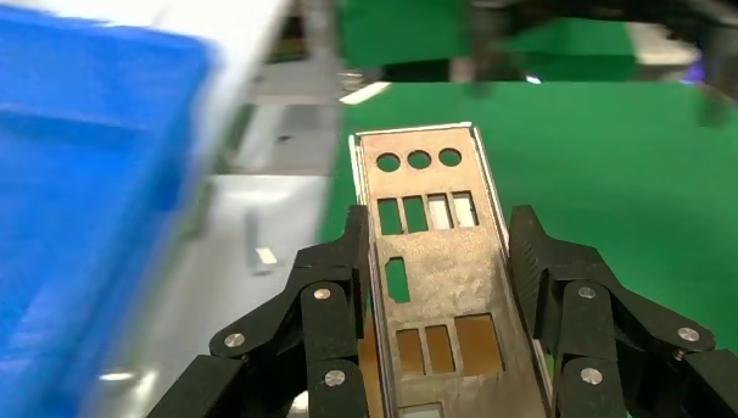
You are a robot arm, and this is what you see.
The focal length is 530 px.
range to the plate near (441, 277) ... 160 millimetres
depth reading for pixel (197, 98) ... 308 millimetres
measured depth of pixel (579, 328) ... 103 millimetres
